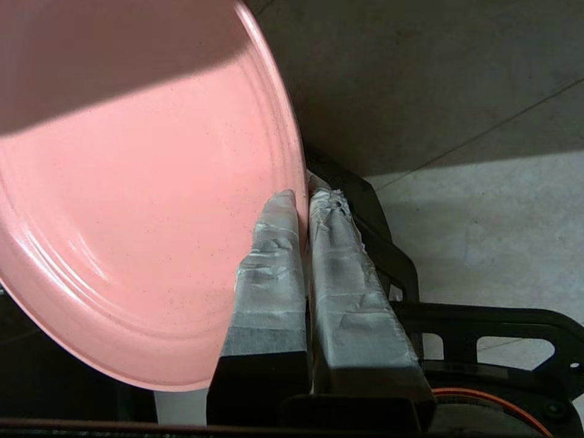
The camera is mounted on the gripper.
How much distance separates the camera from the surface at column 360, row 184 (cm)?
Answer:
Estimated at 51.9 cm.
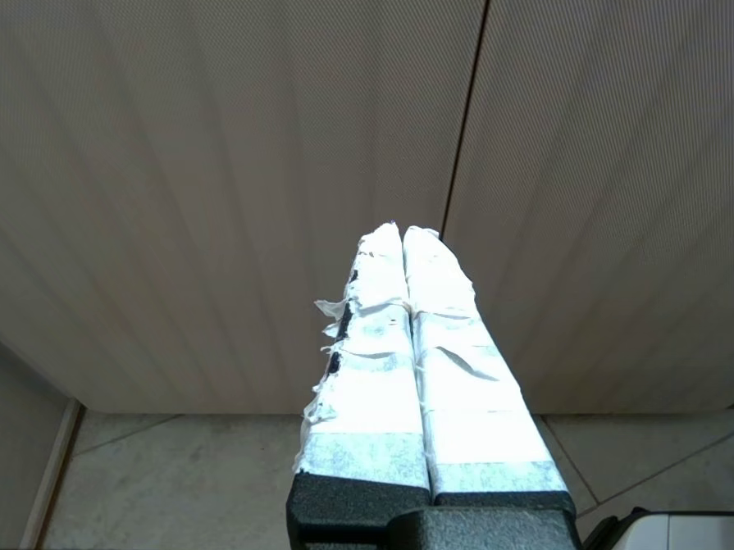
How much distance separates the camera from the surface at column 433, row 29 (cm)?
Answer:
Estimated at 25.7 cm.
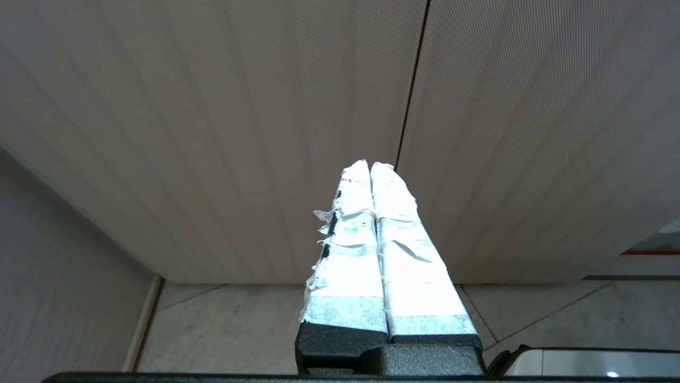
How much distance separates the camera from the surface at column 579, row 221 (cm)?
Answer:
Estimated at 49.2 cm.
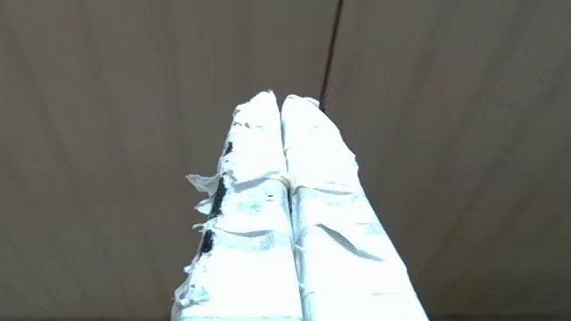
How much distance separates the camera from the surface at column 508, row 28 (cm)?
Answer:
Estimated at 33.6 cm.
